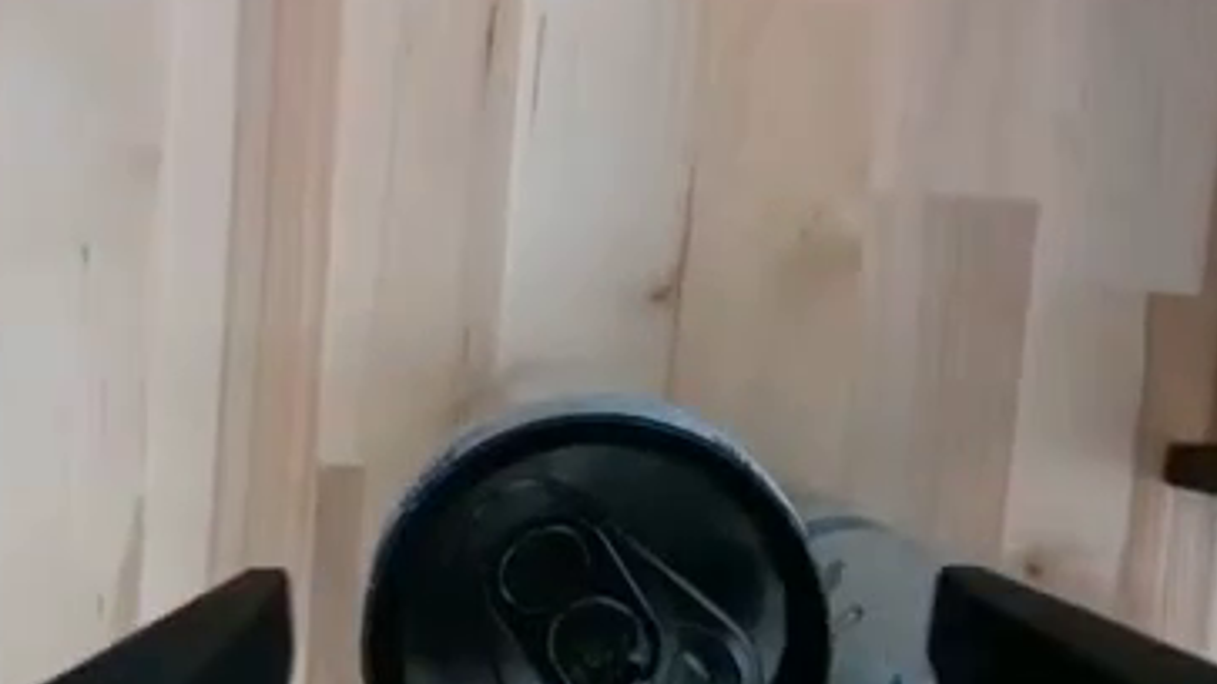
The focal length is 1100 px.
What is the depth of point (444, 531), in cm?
12.6
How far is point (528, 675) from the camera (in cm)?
12.6
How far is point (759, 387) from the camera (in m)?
0.277
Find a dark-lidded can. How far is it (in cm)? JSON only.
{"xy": [595, 628], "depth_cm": 12.6}
